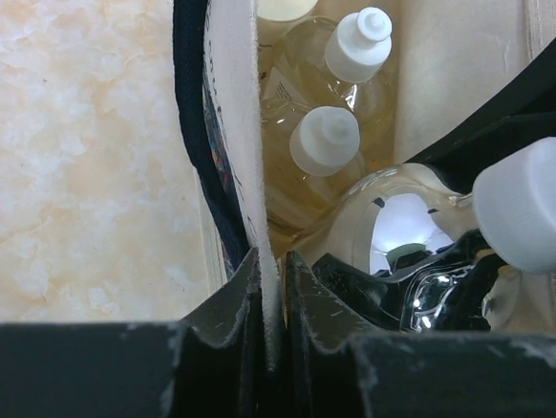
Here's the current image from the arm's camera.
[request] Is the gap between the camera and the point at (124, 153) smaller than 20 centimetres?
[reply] nope
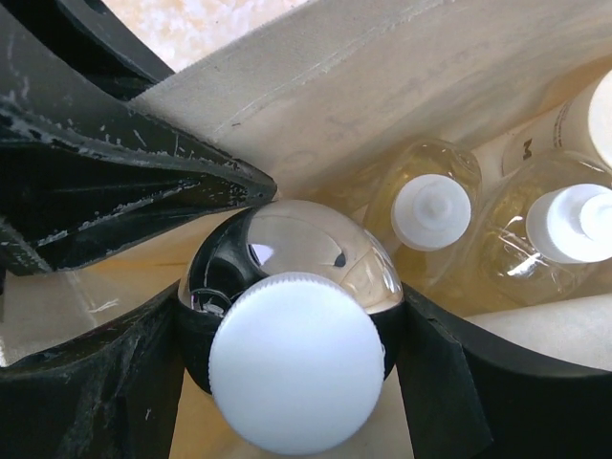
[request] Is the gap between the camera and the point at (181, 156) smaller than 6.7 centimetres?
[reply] nope
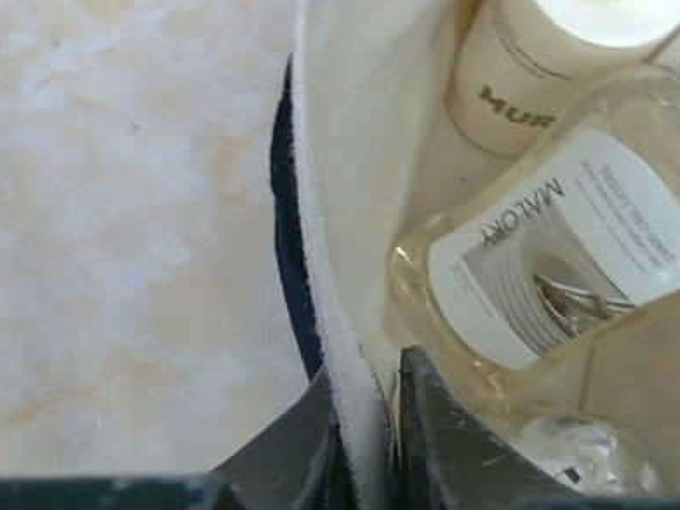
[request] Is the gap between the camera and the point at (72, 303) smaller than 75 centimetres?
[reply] yep
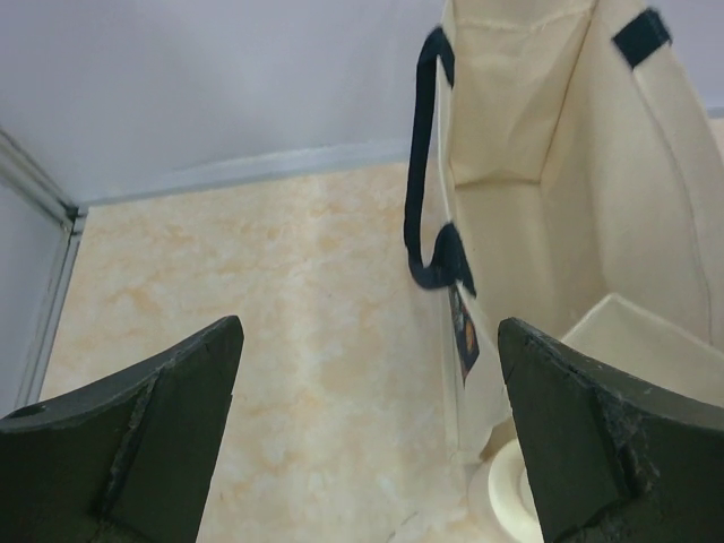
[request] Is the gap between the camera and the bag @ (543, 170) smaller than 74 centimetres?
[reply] yep
